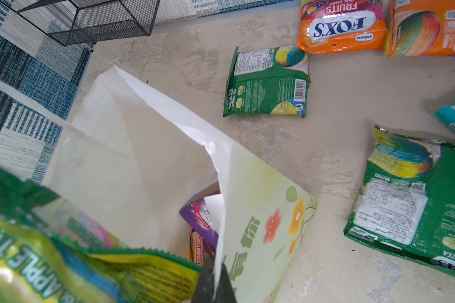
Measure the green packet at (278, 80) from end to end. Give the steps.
Actual size ≈ 14.7 cm
Opposite edges: (227, 80), (309, 80)
Size in pixels = 309 − 227 = 82 px
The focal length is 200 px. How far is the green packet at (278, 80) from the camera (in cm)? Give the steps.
Distance = focal length × actual size / size in pixels = 200 × 14.7 / 82 = 35.9 cm
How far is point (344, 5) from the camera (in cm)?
33.7
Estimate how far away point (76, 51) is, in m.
0.712
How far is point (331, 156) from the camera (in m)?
0.318
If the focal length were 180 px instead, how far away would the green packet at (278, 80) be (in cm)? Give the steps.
Distance = focal length × actual size / size in pixels = 180 × 14.7 / 82 = 32.3 cm
